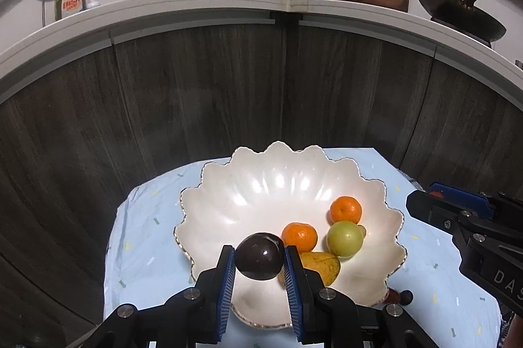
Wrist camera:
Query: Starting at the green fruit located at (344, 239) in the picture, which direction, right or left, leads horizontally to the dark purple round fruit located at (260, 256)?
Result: Left
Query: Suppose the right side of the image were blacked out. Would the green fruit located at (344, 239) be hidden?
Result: Yes
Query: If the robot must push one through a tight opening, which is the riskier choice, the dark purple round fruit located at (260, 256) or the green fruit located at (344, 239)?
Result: The green fruit
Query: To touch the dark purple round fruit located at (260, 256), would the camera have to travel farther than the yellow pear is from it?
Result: No
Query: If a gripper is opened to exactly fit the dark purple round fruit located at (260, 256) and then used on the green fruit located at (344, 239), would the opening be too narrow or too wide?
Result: Too narrow
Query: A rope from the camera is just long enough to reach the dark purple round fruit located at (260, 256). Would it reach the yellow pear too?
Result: No
